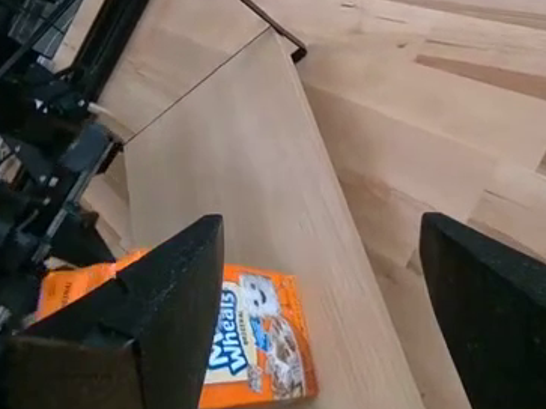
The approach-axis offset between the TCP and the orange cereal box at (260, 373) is 0.10 m.
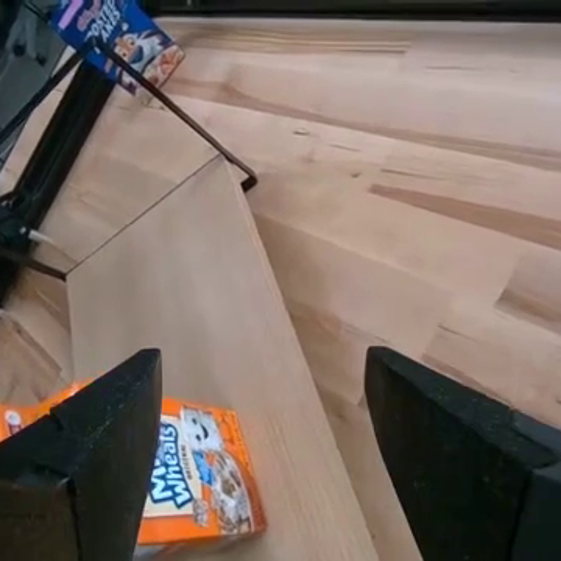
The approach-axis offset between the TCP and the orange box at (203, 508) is 0.10 m.
